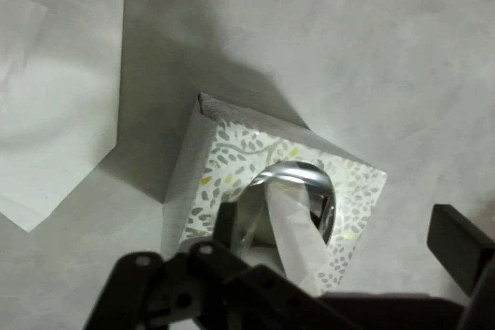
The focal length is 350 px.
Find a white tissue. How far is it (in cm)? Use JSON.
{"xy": [302, 248], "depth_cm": 16.9}
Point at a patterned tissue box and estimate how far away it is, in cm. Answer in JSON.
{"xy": [238, 140], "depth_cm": 18.8}
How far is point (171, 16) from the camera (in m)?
0.277
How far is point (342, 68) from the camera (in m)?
0.325
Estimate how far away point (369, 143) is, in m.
0.357
